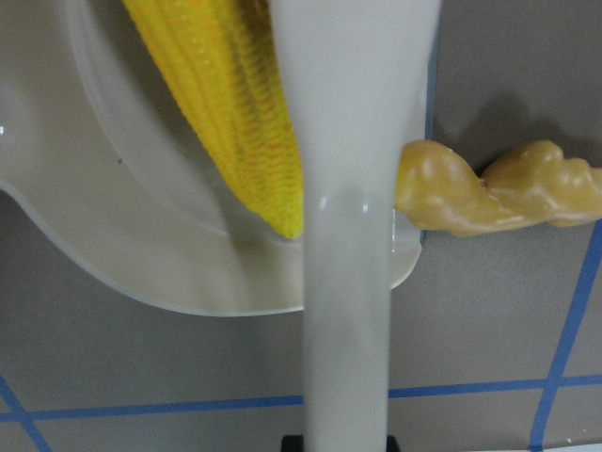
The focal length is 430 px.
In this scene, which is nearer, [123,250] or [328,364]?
[328,364]

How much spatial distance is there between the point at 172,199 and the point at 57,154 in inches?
2.31

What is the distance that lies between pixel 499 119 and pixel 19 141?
21.2 cm

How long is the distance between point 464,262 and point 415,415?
0.14m

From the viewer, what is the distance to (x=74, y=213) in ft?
0.59

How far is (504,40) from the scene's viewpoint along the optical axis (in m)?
0.19

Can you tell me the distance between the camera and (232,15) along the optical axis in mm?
131

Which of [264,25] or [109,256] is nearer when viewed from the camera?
[264,25]

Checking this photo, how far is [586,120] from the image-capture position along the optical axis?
212mm

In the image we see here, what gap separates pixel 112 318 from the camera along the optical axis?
28.0 centimetres

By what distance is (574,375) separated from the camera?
307 millimetres

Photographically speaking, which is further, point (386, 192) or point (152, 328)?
point (152, 328)

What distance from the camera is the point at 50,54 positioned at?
18.4 cm

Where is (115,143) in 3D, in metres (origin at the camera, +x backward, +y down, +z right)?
(-0.212, -0.039, -0.091)

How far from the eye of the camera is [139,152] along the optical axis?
217 mm

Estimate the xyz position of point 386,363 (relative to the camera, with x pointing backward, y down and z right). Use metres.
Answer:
(-0.122, 0.039, 0.023)

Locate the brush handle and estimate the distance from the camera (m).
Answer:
(353,235), 0.109 m

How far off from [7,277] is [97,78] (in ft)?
0.48
